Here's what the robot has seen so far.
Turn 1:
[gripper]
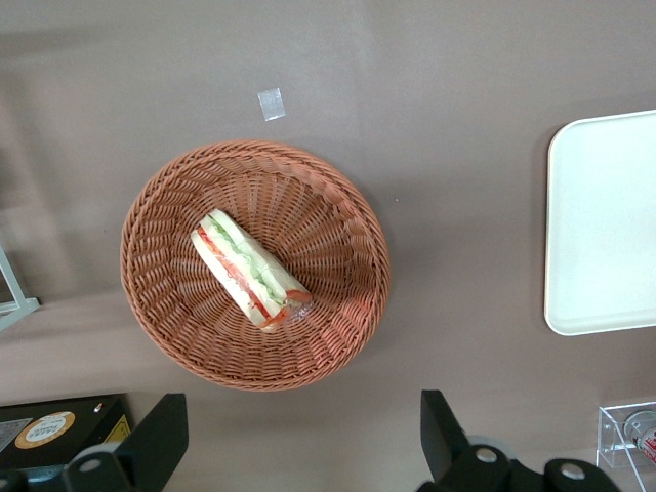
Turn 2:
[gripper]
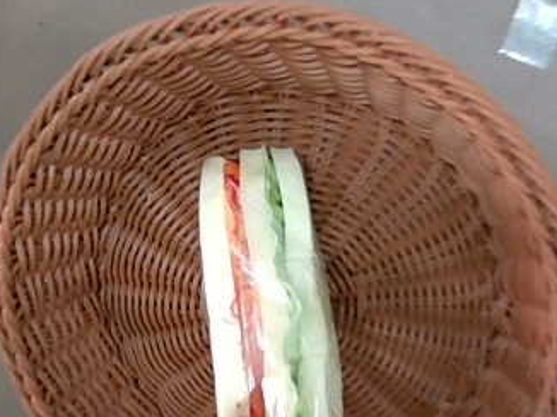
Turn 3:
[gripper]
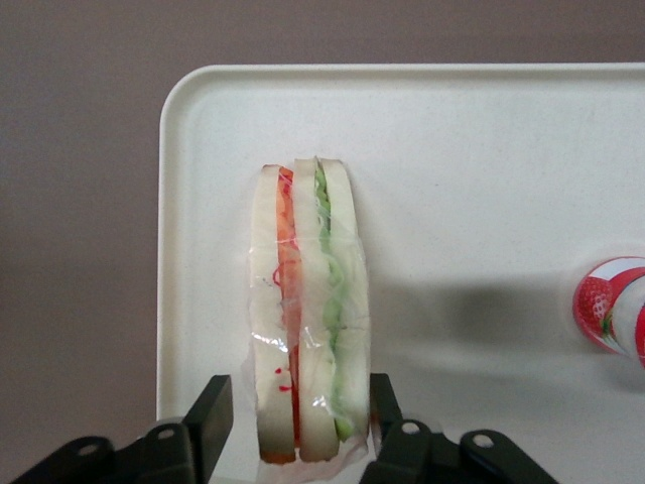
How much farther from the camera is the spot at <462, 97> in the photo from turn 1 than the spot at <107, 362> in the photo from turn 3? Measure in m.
0.179 metres
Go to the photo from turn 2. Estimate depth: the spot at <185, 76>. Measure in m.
0.327 metres
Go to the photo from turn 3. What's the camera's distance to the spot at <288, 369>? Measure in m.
0.131 metres
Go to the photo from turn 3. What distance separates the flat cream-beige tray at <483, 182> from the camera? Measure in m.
0.206 metres
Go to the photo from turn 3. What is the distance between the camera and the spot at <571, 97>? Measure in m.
0.196 metres
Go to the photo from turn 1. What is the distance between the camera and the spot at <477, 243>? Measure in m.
0.481 metres
